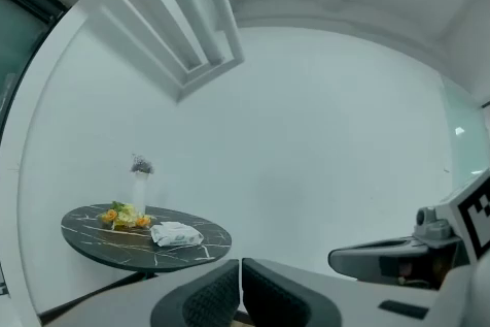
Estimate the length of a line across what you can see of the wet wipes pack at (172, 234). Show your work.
Physical size ≈ 19.7 cm
Endpoints: (150, 234), (202, 234)
Size in the image = 202 − 150 = 52 px
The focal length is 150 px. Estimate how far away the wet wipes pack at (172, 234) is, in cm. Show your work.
Distance from the camera = focal length × physical size / size in the image = 150 × 19.7 / 52 = 56.8 cm
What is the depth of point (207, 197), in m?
1.082
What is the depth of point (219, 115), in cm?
110.2
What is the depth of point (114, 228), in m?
0.513
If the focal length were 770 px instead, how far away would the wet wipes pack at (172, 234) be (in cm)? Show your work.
Distance from the camera = focal length × physical size / size in the image = 770 × 19.7 / 52 = 291.7 cm
